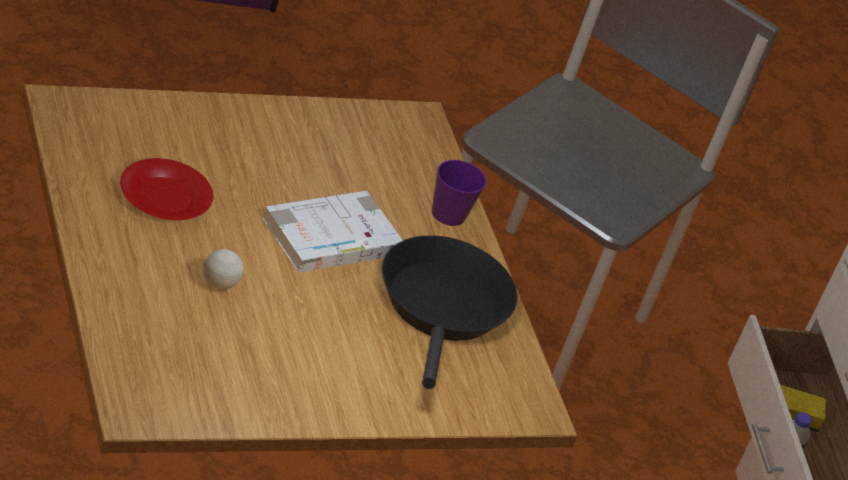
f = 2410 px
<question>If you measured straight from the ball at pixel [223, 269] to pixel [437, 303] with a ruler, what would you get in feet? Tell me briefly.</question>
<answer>A straight line from the ball at pixel [223, 269] to pixel [437, 303] would be 1.3 feet long.</answer>
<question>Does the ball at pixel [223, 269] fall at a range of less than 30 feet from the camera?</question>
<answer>Yes.</answer>
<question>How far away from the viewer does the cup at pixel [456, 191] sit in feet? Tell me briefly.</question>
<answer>Measured from the camera, the cup at pixel [456, 191] is 13.9 feet away.</answer>
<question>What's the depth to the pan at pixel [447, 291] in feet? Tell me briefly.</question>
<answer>From the lens, the pan at pixel [447, 291] is about 13.6 feet away.</answer>
